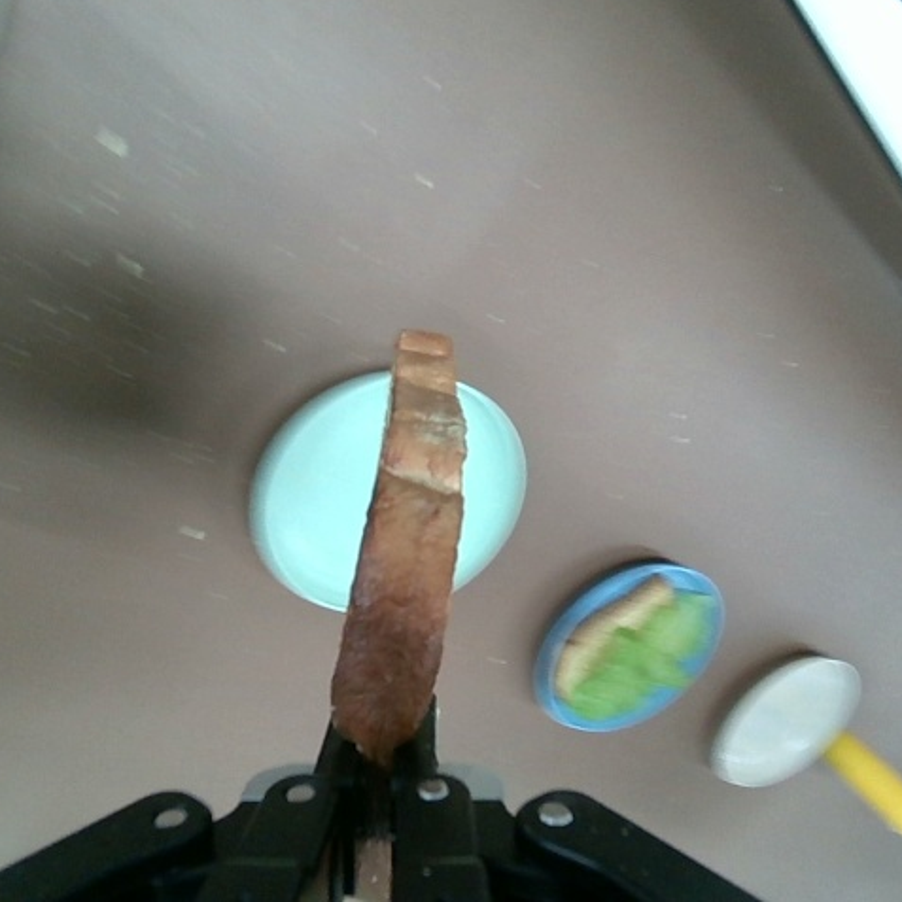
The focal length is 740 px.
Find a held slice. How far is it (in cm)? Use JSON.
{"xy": [407, 562], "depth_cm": 13.6}
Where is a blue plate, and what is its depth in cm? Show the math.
Pixel: (547, 662)
Endpoints: (555, 719), (701, 573)
Span in the image = sqrt((701 - 555)^2 + (719 - 573)^2) = 206 px
Real span: about 19.5 cm
Distance from the camera = focal length * real span / span in the image = 740 * 19.5 / 206 = 70.0 cm
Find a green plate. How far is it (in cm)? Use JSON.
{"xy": [294, 505], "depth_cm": 52.1}
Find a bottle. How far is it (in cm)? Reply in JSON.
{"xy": [882, 789], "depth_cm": 88.1}
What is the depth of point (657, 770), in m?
0.827
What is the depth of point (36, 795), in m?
0.562
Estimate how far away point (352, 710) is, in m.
0.134
